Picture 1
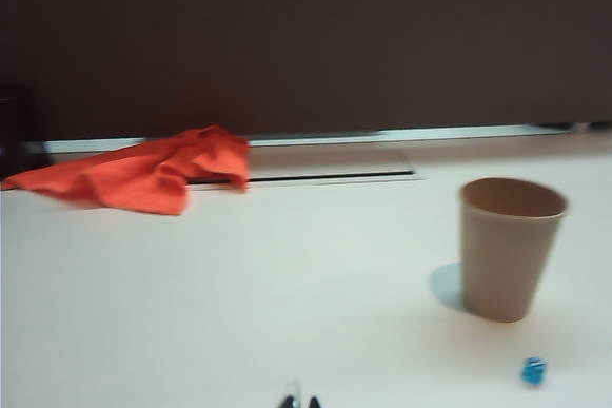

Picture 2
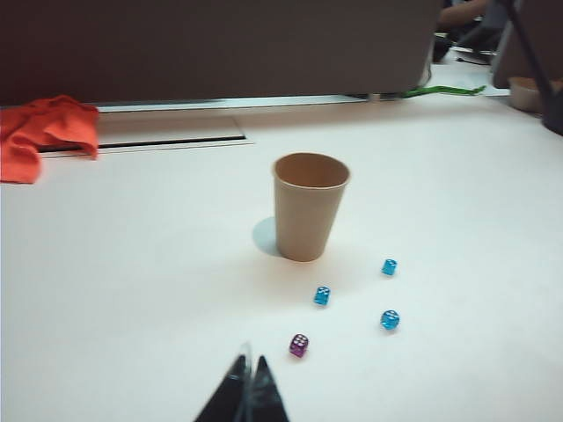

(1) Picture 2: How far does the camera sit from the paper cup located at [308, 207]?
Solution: Somewhere near 36.2 centimetres.
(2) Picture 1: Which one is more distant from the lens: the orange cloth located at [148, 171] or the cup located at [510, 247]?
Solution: Farther: the orange cloth
